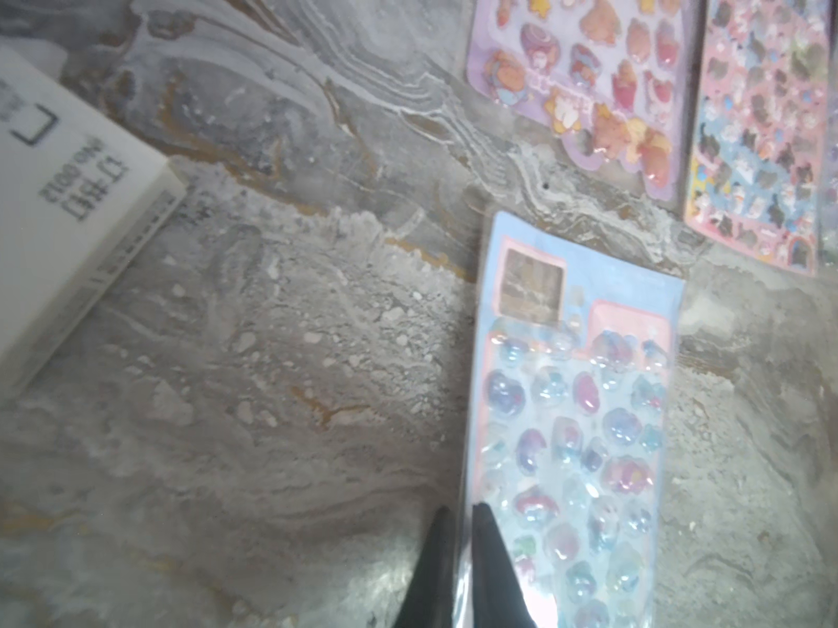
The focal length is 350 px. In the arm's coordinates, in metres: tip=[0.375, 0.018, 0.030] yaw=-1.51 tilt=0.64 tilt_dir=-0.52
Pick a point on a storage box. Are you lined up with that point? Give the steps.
Storage box: pixel (76, 192)
Going straight down, the gripper lands at: (447, 498)
Gap right in the image ≈ -0.082 m
Gap up in the image ≈ 0.072 m
Image right, in the arm's axes = (cos(yaw), sin(yaw)) = (cos(-1.51), sin(-1.51)) = (0.061, -0.998)
Image up, in the arm's axes = (-sin(yaw), cos(yaw)) = (0.998, 0.061)
Move = gap right × image right + gap up × image up = -0.082 × (0.061, -0.998) + 0.072 × (0.998, 0.061) = (0.067, 0.086) m
New position = tip + move = (0.375, 0.018) + (0.067, 0.086) = (0.442, 0.104) m
Distance to move = √(0.067² + 0.086²) = 0.109 m
Lined up (within 0.02 m)? 0.109 ≥ 0.02, so no
